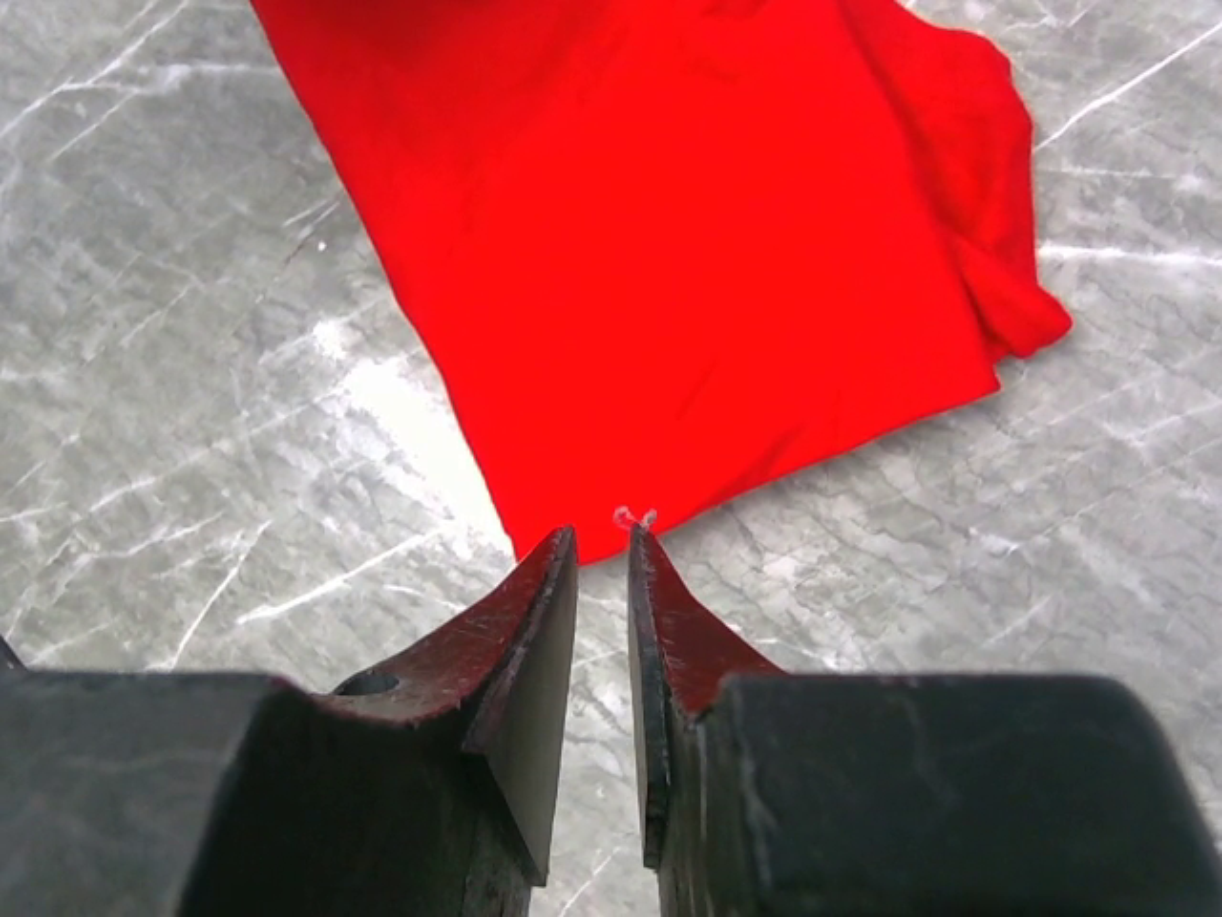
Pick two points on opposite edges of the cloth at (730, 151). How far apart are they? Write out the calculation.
Real span ≈ 24.5 cm
Endpoints: (396, 293), (987, 42)
Span in pixels = √((987 − 396)² + (293 − 42)²) = 642 px
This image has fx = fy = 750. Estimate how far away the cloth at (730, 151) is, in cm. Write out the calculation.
Distance = focal length × real span / span in pixels = 750 × 24.5 / 642 = 28.6 cm
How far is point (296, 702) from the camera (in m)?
0.04
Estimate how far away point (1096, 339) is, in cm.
26.8
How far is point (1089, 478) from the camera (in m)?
0.27
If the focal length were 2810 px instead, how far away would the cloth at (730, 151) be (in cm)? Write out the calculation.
Distance = focal length × real span / span in pixels = 2810 × 24.5 / 642 = 107.2 cm
